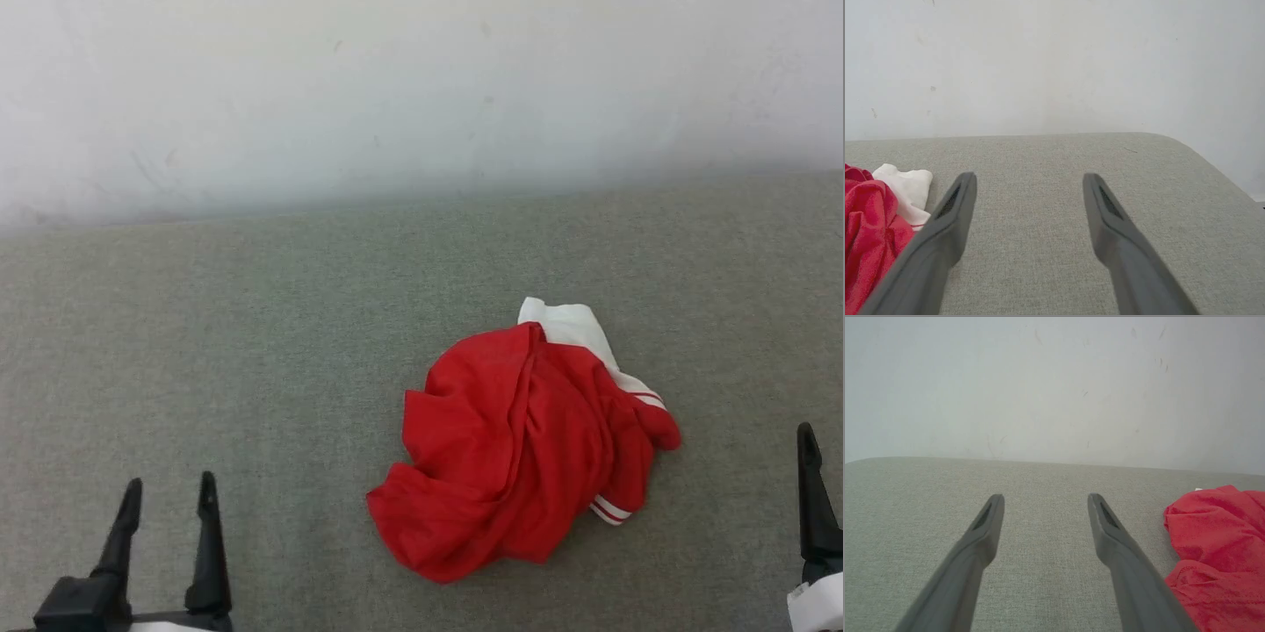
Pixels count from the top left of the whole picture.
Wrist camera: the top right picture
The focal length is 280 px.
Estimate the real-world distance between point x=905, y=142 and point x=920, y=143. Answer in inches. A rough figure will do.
approximately 1 in

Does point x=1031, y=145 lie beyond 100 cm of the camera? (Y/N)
N

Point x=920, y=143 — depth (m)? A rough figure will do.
approximately 0.40 m

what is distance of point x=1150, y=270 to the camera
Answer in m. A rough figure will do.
approximately 0.07 m

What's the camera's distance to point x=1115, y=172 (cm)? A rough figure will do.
approximately 37 cm

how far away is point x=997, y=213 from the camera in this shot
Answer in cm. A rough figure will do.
approximately 28 cm

